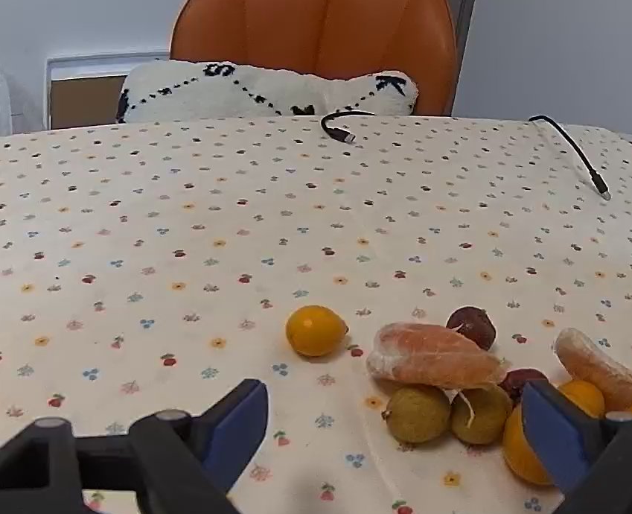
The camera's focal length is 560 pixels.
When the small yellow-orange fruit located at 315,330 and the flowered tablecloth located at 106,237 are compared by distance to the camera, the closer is the small yellow-orange fruit.
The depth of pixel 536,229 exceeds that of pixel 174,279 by 80 mm.
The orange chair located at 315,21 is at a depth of 896 mm.
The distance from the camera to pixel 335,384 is 242 mm.
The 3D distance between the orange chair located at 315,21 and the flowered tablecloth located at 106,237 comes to 703 mm.
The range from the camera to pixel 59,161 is 409 mm.
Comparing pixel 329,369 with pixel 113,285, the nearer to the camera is pixel 329,369.
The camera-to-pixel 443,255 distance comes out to 334 mm.
